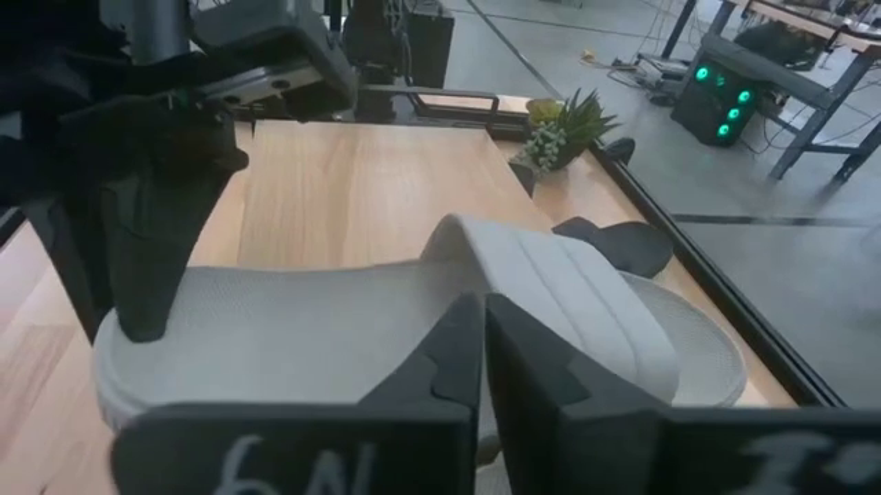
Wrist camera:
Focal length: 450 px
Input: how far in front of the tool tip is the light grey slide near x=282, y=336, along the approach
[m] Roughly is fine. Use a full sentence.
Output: Only counting the approach direction, the light grey slide near x=282, y=336 is forward of the fingertip plane by 0.04 m.
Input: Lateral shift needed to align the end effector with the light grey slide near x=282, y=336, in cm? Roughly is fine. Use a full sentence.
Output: To line the gripper up with the light grey slide near x=282, y=336, it needs to move 7 cm left.
